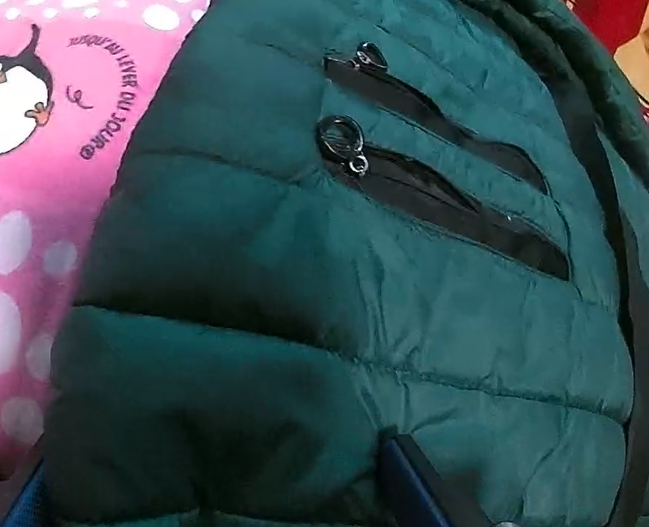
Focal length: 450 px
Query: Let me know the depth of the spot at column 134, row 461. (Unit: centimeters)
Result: approx. 7.9 cm
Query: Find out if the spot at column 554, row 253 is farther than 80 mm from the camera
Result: yes
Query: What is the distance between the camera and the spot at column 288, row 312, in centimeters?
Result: approx. 10.2 cm
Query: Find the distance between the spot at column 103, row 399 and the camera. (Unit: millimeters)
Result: approx. 79 mm
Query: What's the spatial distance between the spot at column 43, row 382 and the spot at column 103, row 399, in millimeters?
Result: approx. 33 mm
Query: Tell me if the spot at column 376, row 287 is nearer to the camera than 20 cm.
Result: yes
